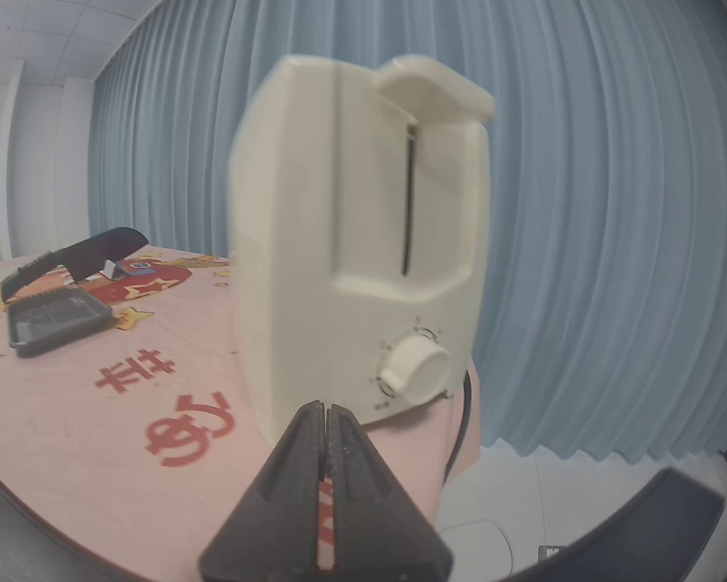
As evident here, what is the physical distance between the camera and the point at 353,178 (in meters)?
0.080

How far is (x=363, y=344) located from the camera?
94 millimetres

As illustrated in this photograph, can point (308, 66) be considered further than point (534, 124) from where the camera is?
No

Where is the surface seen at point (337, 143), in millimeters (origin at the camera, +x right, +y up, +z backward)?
(-7, 47, -72)

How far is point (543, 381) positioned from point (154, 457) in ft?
3.567

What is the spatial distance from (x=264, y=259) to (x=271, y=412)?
0.061 metres

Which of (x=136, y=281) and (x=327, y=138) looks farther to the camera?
(x=136, y=281)

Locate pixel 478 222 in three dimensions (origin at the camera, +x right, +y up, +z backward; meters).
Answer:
(0.058, 0.033, -0.117)

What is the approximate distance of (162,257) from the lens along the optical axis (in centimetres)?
43.7

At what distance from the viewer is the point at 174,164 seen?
1119 millimetres

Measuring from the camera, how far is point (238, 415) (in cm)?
11.5

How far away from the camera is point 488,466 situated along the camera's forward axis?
33.02 inches

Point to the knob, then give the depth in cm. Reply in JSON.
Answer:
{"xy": [414, 367], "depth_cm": 9.5}

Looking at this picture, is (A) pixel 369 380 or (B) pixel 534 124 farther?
(B) pixel 534 124

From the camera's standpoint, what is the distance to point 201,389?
0.409 ft

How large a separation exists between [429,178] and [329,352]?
82mm

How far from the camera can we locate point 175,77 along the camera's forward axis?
970mm

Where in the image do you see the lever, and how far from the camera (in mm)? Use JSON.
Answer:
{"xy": [432, 88], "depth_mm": 67}

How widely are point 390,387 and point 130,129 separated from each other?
2628mm
